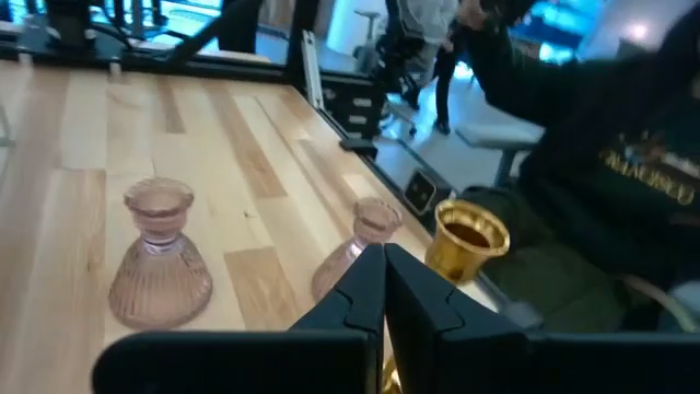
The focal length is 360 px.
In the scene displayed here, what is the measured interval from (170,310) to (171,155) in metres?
0.234

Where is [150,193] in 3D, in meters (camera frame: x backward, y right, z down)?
(-0.223, -0.128, -0.004)

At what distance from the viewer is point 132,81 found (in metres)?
0.560

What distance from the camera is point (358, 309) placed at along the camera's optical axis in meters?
0.066

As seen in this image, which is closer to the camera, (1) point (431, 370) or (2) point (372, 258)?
(1) point (431, 370)

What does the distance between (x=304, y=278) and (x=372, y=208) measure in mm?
99

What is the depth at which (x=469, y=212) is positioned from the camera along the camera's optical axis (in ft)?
0.539

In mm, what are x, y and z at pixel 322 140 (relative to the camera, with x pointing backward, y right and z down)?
(-558, -48, -94)

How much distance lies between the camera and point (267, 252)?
33.5 cm

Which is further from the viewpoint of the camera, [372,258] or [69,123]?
[69,123]

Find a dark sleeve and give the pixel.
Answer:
(512,82)

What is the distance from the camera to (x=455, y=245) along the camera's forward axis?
14.0 centimetres

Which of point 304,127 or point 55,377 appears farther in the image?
point 304,127

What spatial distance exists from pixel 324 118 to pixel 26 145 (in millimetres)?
402

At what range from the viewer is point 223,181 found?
0.407 metres

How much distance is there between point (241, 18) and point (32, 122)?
0.351m

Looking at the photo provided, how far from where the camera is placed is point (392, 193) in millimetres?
480

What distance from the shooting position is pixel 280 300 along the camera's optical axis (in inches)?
11.62
